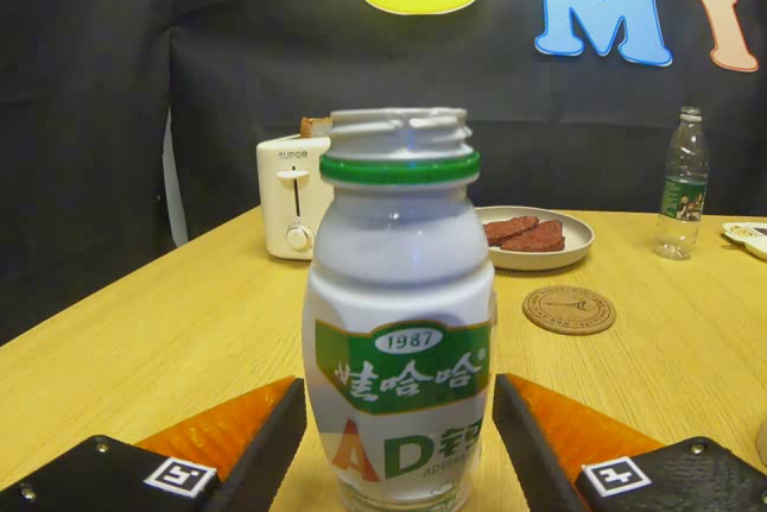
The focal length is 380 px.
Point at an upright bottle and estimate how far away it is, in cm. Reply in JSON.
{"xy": [399, 322], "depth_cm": 9.1}
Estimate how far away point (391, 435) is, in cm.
9.9
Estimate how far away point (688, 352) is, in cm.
23.1
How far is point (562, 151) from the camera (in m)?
0.741
